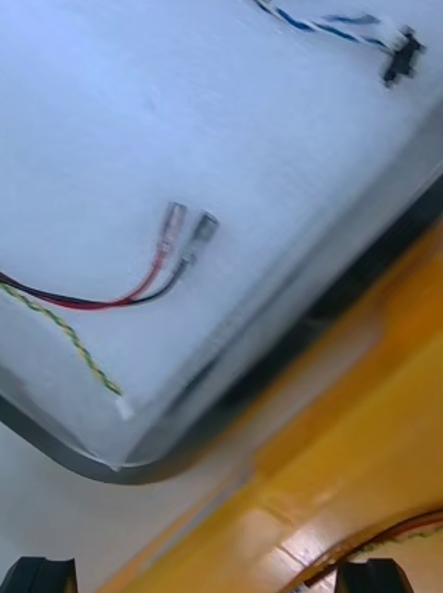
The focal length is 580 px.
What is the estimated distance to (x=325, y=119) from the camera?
0.582 ft

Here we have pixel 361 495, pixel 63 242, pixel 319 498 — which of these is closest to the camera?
pixel 319 498

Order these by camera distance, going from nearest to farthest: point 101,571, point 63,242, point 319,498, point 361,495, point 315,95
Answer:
point 319,498 < point 315,95 < point 63,242 < point 361,495 < point 101,571

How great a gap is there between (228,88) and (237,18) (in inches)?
0.79

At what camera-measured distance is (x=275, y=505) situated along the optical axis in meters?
0.158

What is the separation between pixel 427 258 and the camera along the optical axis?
19.1 centimetres

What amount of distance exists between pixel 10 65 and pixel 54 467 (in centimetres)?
16.8

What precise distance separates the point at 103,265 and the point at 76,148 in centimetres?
4.2

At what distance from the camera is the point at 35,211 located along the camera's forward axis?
0.204 m

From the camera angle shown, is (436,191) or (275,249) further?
(275,249)

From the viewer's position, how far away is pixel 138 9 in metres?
0.174

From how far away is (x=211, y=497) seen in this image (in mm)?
244

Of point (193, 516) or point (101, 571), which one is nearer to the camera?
point (193, 516)

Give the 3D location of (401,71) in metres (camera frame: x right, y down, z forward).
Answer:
(0.053, -0.066, 0.169)

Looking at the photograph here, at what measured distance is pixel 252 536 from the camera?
0.164m

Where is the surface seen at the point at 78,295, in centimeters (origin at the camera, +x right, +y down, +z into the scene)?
(-5.3, -0.1, 21.3)

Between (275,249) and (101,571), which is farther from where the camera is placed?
(101,571)

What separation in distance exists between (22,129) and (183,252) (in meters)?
0.069

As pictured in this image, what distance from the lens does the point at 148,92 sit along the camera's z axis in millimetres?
183

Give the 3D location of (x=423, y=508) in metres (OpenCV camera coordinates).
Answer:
(0.079, 0.083, 0.226)

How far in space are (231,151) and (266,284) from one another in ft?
0.151

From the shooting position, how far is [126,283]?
8.19 inches

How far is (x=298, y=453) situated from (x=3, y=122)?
144 millimetres
